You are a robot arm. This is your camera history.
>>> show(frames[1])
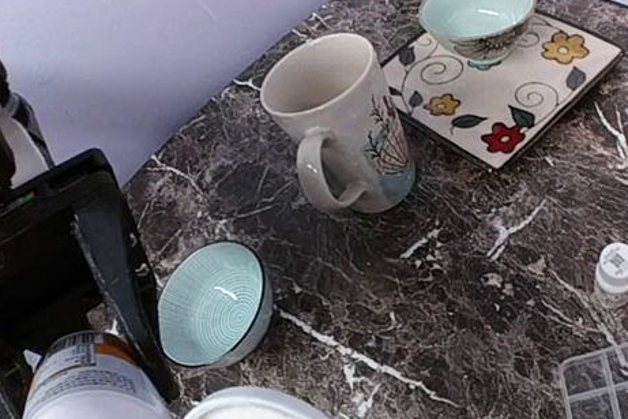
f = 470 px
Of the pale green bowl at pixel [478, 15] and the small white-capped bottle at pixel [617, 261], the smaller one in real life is the small white-capped bottle.
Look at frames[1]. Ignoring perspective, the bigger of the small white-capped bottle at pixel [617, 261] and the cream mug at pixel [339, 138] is the cream mug.
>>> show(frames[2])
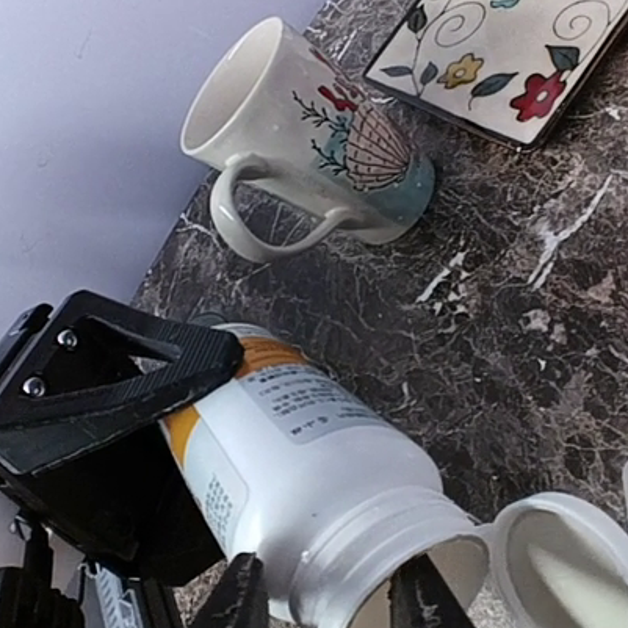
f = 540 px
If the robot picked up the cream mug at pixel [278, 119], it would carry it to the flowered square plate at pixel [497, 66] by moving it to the right in the frame.
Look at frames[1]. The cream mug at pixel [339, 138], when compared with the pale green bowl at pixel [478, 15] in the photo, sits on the left.
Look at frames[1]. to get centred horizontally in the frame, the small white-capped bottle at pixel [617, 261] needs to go left.
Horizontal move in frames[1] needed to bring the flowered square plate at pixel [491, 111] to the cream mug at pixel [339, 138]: left.
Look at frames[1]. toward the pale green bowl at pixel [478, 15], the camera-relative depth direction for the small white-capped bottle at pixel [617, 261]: farther
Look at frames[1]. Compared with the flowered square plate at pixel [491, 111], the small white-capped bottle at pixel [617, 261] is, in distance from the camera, closer.
